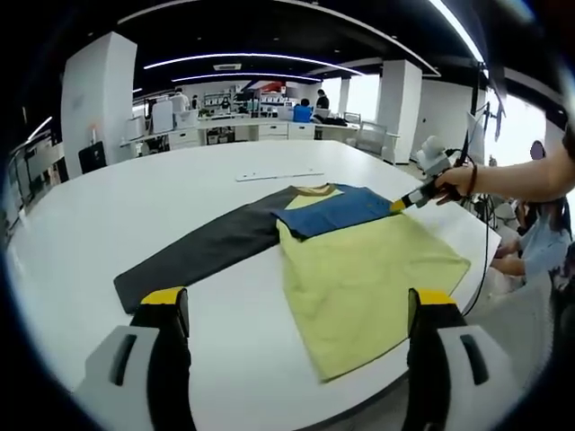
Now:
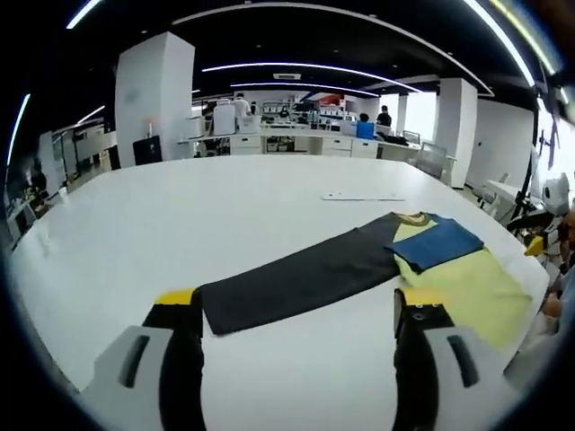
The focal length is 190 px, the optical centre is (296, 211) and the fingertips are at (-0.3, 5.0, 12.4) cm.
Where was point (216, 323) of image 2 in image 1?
[129, 305]
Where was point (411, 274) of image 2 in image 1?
[292, 241]
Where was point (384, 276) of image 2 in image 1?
[266, 243]
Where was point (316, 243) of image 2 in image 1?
[208, 222]
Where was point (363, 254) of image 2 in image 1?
[247, 225]
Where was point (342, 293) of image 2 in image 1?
[225, 262]
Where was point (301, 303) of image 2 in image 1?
[190, 276]
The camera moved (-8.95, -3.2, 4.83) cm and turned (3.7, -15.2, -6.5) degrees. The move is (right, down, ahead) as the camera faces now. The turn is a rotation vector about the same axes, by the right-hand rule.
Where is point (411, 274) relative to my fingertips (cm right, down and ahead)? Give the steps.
In image 1: (292, 241)
Lens distortion: too large to triangulate
Depth ≈ 26.6 cm
Right of the camera ≈ 19.6 cm
Down from the camera ≈ 10.6 cm
Offset = (right, down, depth) - fingertips = (19.6, 10.6, 26.6) - (-0.3, 5.0, 12.4) = (19.9, 5.6, 14.2) cm
Would closing now pinch that exact spot? no
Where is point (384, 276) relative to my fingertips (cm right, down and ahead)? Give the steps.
In image 1: (266, 243)
Lens distortion: too large to triangulate
Depth ≈ 27.5 cm
Right of the camera ≈ 14.4 cm
Down from the camera ≈ 10.5 cm
Offset = (right, down, depth) - fingertips = (14.4, 10.5, 27.5) - (-0.3, 5.0, 12.4) = (14.7, 5.5, 15.1) cm
Would closing now pinch that exact spot? no
